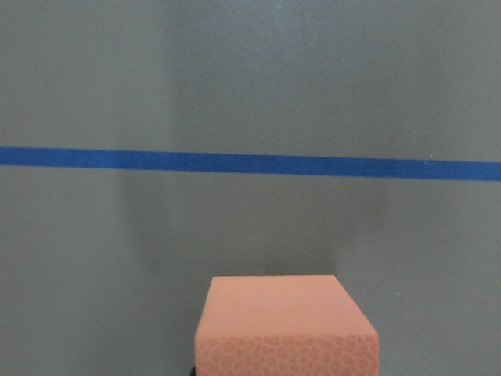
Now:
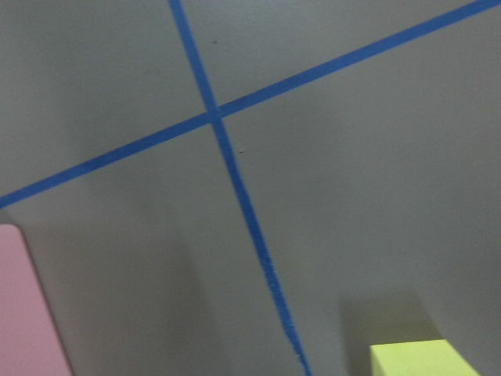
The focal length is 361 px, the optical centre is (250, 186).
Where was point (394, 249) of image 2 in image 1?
out of view
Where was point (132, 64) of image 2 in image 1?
out of view
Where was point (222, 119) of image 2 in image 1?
out of view
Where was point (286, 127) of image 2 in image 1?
out of view
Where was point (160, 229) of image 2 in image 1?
out of view
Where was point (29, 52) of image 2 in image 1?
out of view
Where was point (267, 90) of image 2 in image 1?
out of view
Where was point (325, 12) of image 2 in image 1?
[51, 67]
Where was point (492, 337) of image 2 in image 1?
out of view
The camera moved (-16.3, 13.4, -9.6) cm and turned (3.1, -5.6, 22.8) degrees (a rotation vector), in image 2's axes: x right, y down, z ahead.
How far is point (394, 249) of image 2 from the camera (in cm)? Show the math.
In image 1: out of view, so can't triangulate
Depth by eye ≈ 30.2 cm
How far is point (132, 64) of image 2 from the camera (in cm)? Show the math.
In image 1: out of view, so can't triangulate
Depth by eye ≈ 31.7 cm
